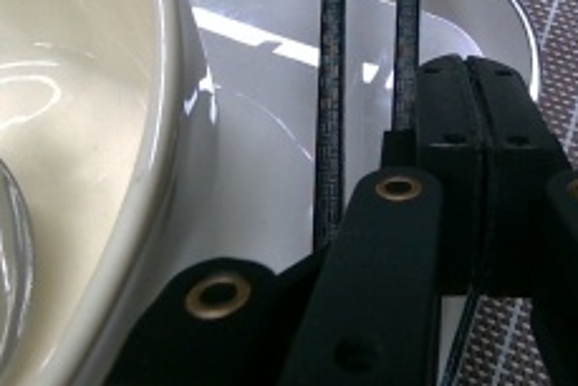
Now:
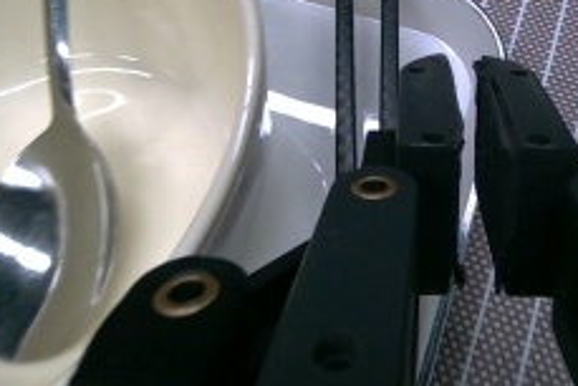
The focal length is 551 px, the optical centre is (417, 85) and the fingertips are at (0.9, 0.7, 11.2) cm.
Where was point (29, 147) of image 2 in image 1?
out of view
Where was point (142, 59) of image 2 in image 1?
[60, 44]
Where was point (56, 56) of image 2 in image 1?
out of view
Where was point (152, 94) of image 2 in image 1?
[87, 89]
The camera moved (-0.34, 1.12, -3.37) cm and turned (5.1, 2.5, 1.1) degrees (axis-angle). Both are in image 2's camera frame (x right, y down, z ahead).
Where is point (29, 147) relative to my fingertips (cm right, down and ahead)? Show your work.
Same point in image 1: out of view, so can't triangulate
Depth by eye ≈ 12.5 cm
Right of the camera = (x - centre x) × depth / focal length = (29 - 417) × 12.5 / 551 = -8.8 cm
Down from the camera = (y - centre y) × depth / focal length = (147 - 85) × 12.5 / 551 = 1.4 cm
Offset = (right, down, depth) - fingertips = (-8.8, 1.4, 12.5) - (0.9, 0.7, 11.2) = (-9.7, 0.7, 1.3) cm
Between the fingers? no
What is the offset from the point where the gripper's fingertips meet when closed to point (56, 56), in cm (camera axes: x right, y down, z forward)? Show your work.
Same point in image 1: out of view, so can't triangulate
Depth by eye ≈ 12.4 cm
Right of the camera = (x - centre x) × depth / focal length = (56 - 417) × 12.4 / 551 = -8.1 cm
Down from the camera = (y - centre y) × depth / focal length = (56 - 85) × 12.4 / 551 = -0.7 cm
Offset = (right, down, depth) - fingertips = (-8.1, -0.7, 12.4) - (0.9, 0.7, 11.2) = (-9.0, -1.4, 1.2) cm
Between the fingers? no
